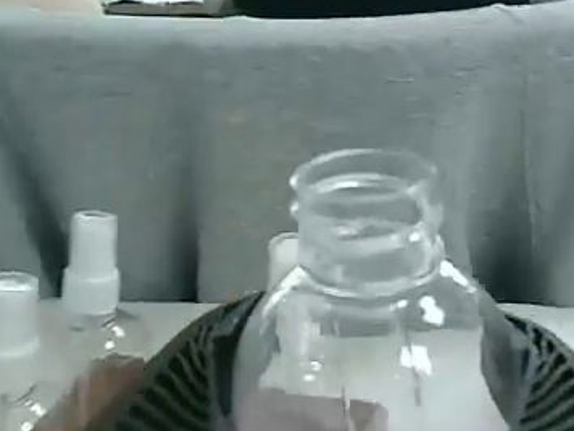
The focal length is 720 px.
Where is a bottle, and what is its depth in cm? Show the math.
Pixel: (363, 399)
Edges: (234, 375), (482, 375)
Size in the image = 482 - 234 = 248 px
Real size ≈ 3.9 cm
Distance = focal length · real size / size in the image = 720 · 3.9 / 248 = 11.3 cm
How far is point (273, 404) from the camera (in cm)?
11.1
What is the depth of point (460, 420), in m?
0.114
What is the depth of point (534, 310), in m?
0.558
